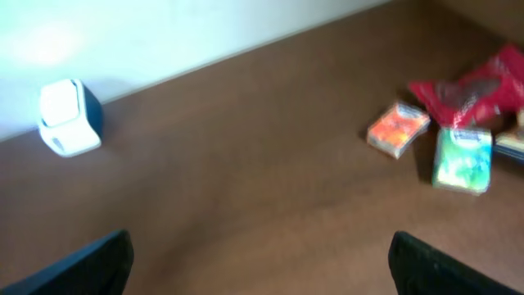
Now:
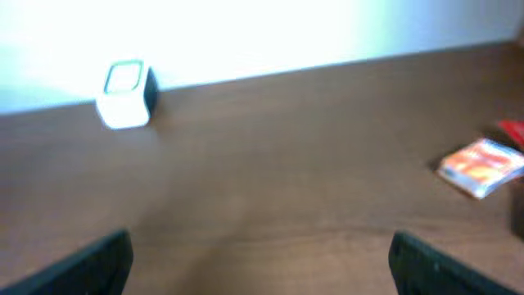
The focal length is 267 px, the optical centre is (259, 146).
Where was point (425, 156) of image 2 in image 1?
[356, 127]
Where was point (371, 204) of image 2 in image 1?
[317, 181]
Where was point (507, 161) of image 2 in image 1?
[413, 123]
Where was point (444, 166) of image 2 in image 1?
[370, 135]
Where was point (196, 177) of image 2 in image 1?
[164, 190]
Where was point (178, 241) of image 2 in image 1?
[164, 253]
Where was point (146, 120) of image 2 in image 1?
[98, 142]
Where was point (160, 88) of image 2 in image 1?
[101, 101]
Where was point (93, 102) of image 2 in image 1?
[32, 129]
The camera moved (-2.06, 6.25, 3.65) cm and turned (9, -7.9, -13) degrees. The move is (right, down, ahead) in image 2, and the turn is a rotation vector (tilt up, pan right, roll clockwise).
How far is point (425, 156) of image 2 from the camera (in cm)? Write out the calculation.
Match in image 1: (356, 127)
Lens distortion: small
Without the rotation = (356, 127) rotated by (-9, 7.9, 13) degrees = (398, 197)
Shift in y = 197 - 156 = 41 px
Pixels from centre = 197 - 146 = 51 px
Depth = (focal length · move down - pixels from centre · move ahead) / shift = (267 · 6.25 - 51 · 3.65) / 41 = (1668.75 - 186.15) / 41 = 1482.6 / 41 = 36.2 cm
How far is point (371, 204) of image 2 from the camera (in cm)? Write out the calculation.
Match in image 1: (317, 181)
Lens distortion: small
Without the rotation = (317, 181) rotated by (-9, 7.9, 13) degrees = (345, 245)
Shift in y = 245 - 204 = 41 px
Pixels from centre = 245 - 146 = 99 px
Depth = (focal length · move down - pixels from centre · move ahead) / shift = (267 · 6.25 - 99 · 3.65) / 41 = (1668.75 - 361.35) / 41 = 1307.4 / 41 = 31.9 cm
